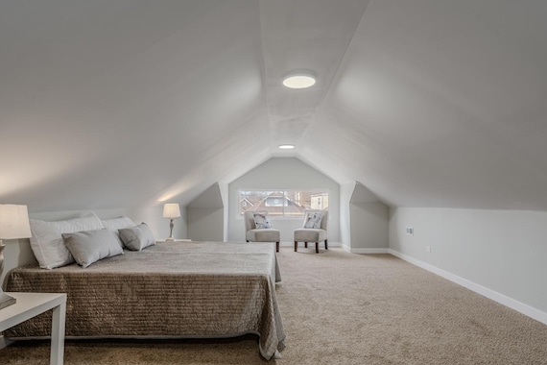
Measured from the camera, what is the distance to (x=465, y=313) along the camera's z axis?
3.18 metres

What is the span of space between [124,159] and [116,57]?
4.67 ft

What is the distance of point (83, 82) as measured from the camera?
1.54 meters

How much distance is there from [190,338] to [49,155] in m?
1.62

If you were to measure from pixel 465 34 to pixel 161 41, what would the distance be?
148 cm

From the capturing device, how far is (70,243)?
2532 mm

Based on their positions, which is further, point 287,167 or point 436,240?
point 287,167

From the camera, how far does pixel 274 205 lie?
8034 mm

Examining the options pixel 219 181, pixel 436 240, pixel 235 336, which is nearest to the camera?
pixel 235 336

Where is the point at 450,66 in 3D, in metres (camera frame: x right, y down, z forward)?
(1.00, -0.66, 1.92)

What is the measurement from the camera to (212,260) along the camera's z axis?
114 inches

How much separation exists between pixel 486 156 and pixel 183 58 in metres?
2.33

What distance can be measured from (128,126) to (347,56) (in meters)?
1.62

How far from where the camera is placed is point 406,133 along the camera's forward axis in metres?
3.03

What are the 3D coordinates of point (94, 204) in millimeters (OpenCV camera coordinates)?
(-1909, 230, 3454)

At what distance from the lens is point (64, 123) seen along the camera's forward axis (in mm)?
1768

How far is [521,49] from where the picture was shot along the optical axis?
1546 mm

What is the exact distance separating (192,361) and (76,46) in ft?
6.39

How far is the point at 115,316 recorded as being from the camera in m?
2.31

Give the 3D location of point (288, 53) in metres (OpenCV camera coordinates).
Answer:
(0.10, -0.91, 2.35)

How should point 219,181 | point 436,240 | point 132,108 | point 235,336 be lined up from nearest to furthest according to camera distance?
point 132,108 → point 235,336 → point 436,240 → point 219,181

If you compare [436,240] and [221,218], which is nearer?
[436,240]

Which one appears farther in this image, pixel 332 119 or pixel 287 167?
pixel 287 167
